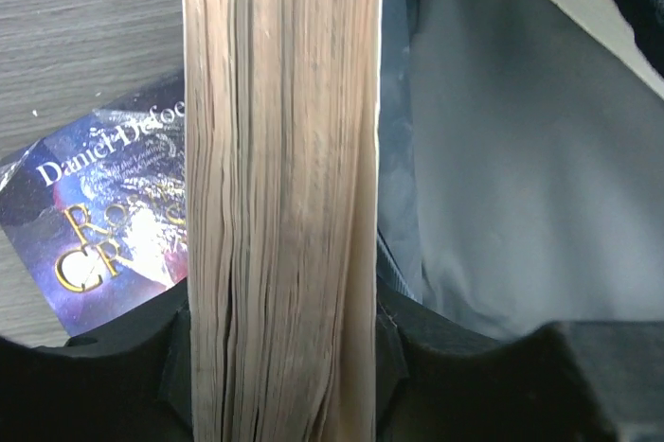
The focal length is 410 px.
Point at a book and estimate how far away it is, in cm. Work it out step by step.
Position in the image: (284, 49)
Opposite edges: (187, 214), (375, 214)
Size in the image = 375 - 187 = 188 px
True size ~ 3.8 cm
Distance from the camera = focal length * true size / size in the image = 410 * 3.8 / 188 = 8.3 cm
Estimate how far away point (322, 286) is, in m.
0.083
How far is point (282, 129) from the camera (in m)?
0.079
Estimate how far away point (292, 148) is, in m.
0.079
